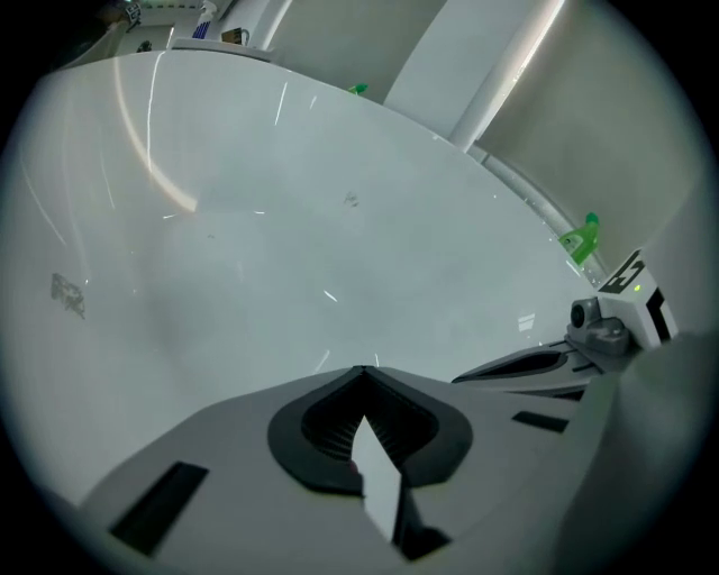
**Question:** Give me the range from the camera to the spot at pixel 305,243. In millimetres, please. Roughly is fine.
**Answer:** about 427mm

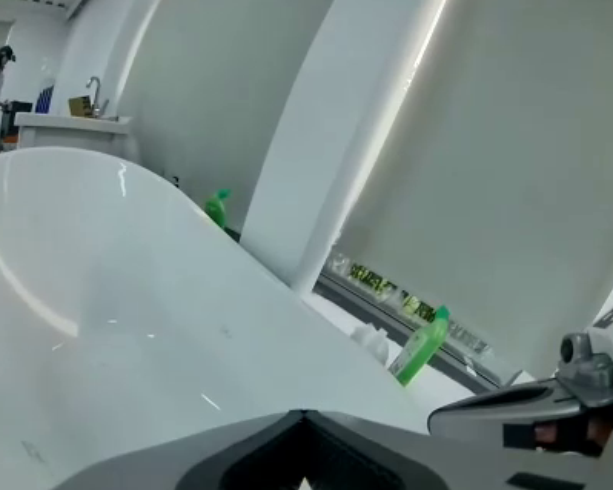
**Question:** Give me the range from the camera to the spot at pixel 429,122. In millimetres, please. Roughly is fine.
**Answer:** about 567mm

